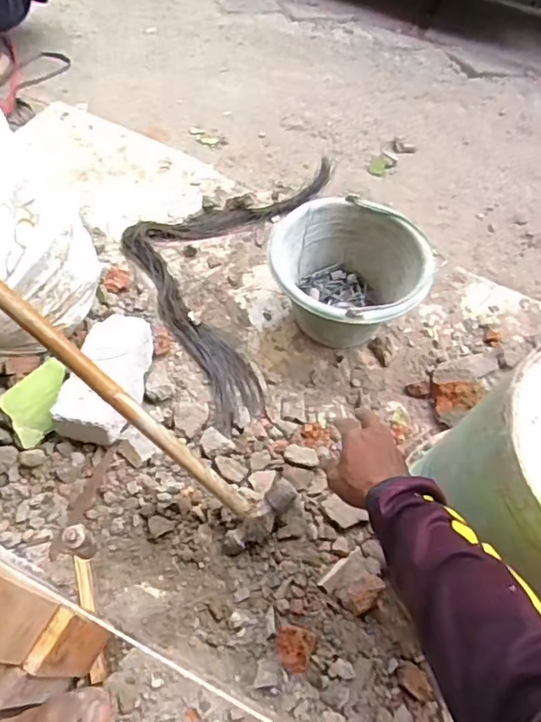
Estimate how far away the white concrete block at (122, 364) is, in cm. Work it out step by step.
Opposite edges: (140, 318), (80, 442)
Real size ≈ 21.4 cm
Size in the image = √((140 - 80)² + (442 - 318)²) = 138 px
Focal length ≈ 550 px
Depth = focal length · real size / size in the image = 550 · 21.4 / 138 = 85.3 cm
